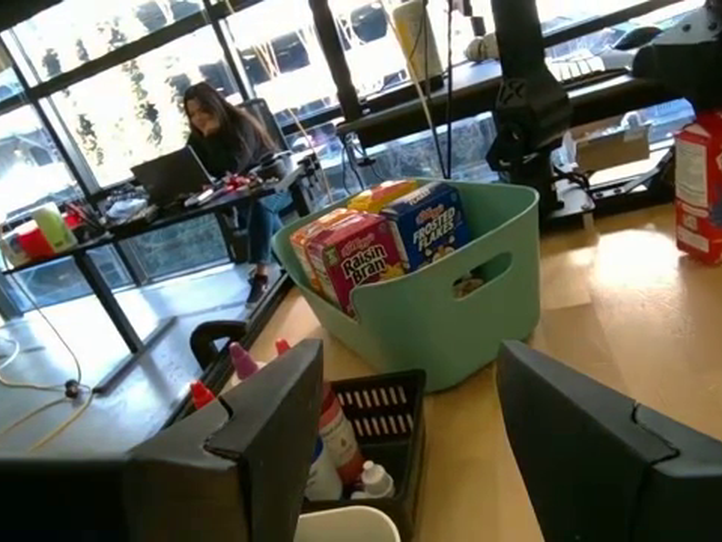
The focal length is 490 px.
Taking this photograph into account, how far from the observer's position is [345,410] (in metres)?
0.374

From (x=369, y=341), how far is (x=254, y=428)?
33.5cm

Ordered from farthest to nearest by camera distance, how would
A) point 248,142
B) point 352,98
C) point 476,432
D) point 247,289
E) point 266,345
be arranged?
1. point 247,289
2. point 248,142
3. point 352,98
4. point 266,345
5. point 476,432

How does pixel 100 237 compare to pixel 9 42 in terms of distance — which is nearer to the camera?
pixel 100 237

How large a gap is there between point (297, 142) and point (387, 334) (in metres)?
2.968

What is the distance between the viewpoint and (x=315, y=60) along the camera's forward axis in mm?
3103

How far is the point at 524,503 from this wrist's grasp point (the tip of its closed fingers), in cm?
23.1

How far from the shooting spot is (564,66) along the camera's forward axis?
3.664 ft

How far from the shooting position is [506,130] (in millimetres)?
577

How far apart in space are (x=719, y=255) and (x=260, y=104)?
2.863 metres

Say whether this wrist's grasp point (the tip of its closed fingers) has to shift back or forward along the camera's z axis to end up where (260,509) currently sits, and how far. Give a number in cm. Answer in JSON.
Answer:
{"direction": "back", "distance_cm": 4.4}

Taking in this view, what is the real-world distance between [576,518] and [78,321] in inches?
168.40

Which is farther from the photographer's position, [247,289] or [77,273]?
[77,273]

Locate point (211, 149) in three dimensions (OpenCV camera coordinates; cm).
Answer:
(-79.2, -64.1, 258.2)

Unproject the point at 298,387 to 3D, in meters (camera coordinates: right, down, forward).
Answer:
(-0.010, 0.020, 0.082)

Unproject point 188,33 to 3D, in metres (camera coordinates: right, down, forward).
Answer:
(-1.124, -1.545, 3.175)

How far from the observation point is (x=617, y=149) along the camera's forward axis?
216.5 cm

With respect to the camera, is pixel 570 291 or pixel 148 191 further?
pixel 148 191

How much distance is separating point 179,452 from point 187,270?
3911 millimetres

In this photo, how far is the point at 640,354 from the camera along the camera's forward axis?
0.367 meters

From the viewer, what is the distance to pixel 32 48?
3404 mm

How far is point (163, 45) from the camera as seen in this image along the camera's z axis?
323.6 centimetres

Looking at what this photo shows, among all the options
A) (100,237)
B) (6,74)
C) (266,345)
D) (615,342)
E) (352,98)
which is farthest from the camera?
(6,74)

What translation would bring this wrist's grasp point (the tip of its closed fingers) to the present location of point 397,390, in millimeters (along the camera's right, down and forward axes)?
(16, 68, 248)

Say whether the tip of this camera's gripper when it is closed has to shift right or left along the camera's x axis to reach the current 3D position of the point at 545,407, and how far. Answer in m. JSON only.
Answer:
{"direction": "right", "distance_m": 0.020}

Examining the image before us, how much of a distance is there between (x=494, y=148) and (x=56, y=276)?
4132 mm

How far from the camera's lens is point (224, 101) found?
2.622m
